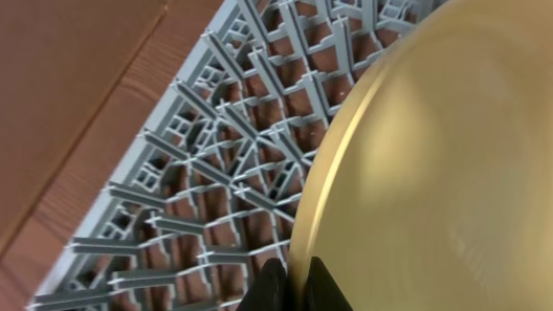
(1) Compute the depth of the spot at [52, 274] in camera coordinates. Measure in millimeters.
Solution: roughly 348 mm
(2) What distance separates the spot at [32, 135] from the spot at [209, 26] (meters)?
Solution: roughly 0.233 m
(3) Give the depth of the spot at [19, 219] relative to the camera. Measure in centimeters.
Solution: roughly 41.5 cm
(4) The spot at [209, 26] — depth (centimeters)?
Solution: roughly 38.7 cm
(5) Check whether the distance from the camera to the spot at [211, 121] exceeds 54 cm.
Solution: no
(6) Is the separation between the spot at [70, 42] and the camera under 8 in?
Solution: no
